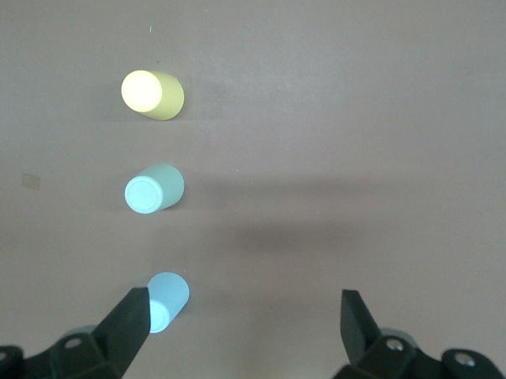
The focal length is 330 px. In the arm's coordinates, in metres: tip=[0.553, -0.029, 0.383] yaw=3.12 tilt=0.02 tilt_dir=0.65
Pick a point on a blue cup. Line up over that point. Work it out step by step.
Blue cup: pixel (157, 188)
Going straight down, the gripper lands at: (265, 184)
Gap right in the picture ≈ -0.153 m
Gap up in the picture ≈ 0.009 m
Picture right, in the arm's axes = (cos(yaw), sin(yaw)) = (cos(3.12), sin(3.12)) = (-1.000, 0.022)
Picture up, in the arm's axes = (-sin(yaw), cos(yaw)) = (-0.022, -1.000)
Move = gap right × picture right + gap up × picture up = -0.153 × (-1.000, 0.022) + 0.009 × (-0.022, -1.000) = (0.153, -0.012) m
New position = tip + move = (0.553, -0.029) + (0.153, -0.012) = (0.706, -0.041) m
Distance to move = √(0.153² + (-0.012)²) = 0.153 m
Lined up to begin with (within 0.02 m)? 0.153 ≥ 0.02, so no
